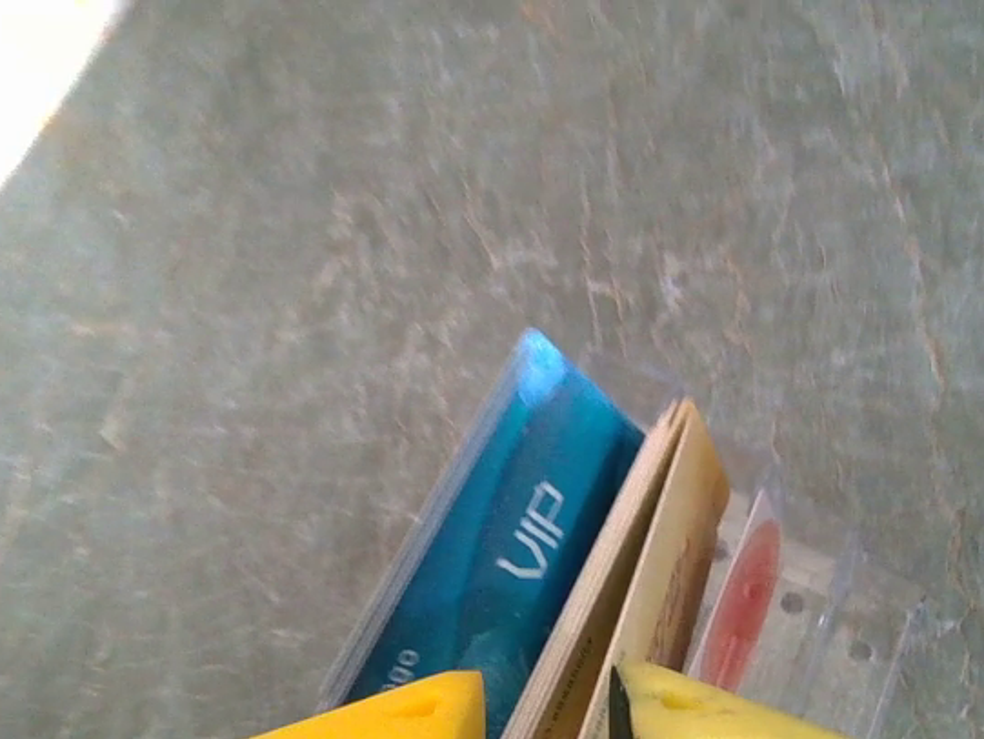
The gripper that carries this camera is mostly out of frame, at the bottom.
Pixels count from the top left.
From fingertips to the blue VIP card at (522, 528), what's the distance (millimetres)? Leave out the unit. 60
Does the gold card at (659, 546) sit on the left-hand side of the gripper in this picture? no
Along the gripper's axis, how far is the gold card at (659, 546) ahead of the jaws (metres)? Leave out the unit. 0.056
